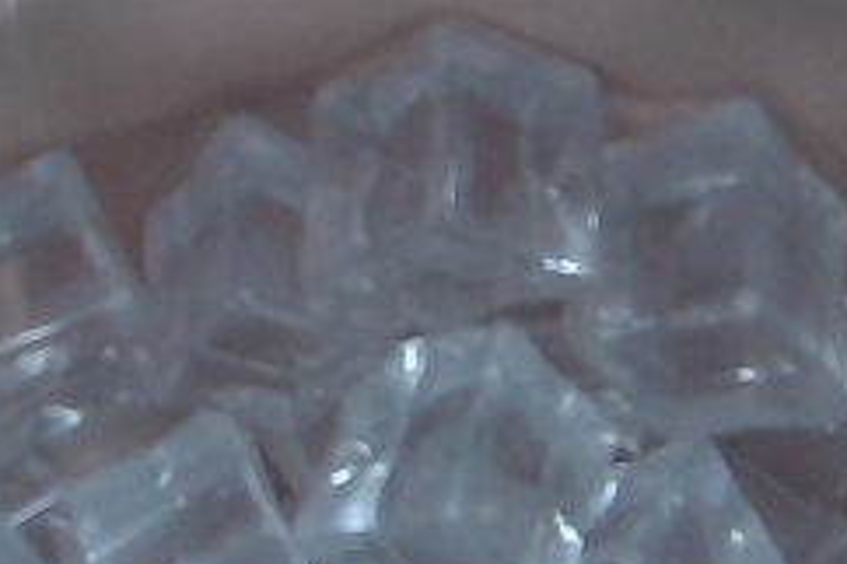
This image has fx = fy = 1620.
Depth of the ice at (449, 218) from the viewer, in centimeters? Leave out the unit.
15.3

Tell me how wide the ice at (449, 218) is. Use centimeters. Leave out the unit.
2.6

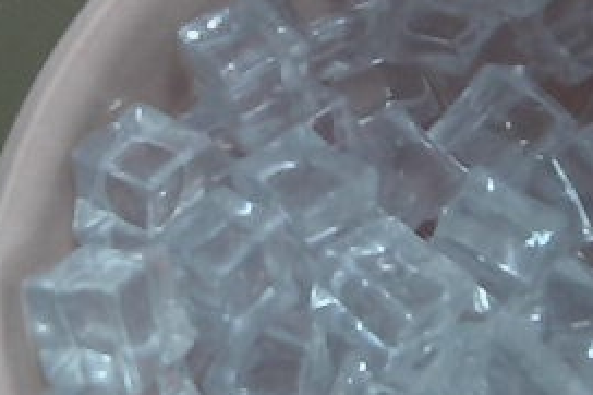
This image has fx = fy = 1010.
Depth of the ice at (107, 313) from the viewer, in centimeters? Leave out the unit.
19.2

